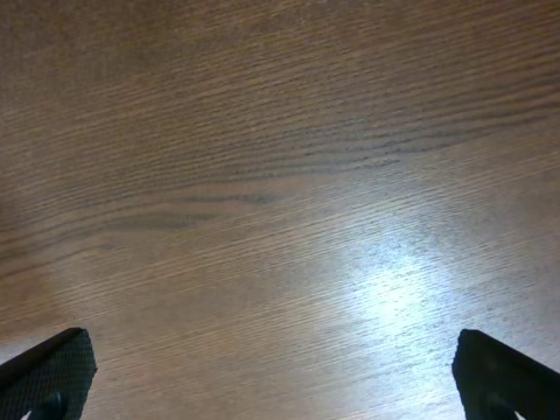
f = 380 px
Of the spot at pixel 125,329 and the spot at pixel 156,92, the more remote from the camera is the spot at pixel 125,329.
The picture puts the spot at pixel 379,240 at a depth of 0.241 meters.
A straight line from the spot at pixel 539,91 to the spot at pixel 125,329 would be 0.289 meters long.
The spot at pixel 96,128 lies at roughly 0.197 meters from the camera.
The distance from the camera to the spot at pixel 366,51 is 0.203 meters.
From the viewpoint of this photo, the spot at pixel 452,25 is 0.204 meters away.
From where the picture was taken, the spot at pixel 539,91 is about 0.222 meters away.
